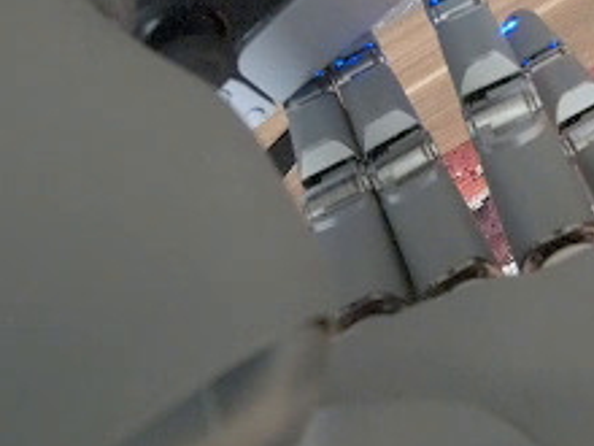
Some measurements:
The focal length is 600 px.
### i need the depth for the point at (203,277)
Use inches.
The depth is 2.1 in.

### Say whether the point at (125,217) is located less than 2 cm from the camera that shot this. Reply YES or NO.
NO

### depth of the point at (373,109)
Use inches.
Approximately 5.0 in.

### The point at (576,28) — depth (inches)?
I'd estimate 15.7 in.

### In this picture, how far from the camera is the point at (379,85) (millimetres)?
About 131 mm.

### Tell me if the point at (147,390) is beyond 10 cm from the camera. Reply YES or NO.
NO

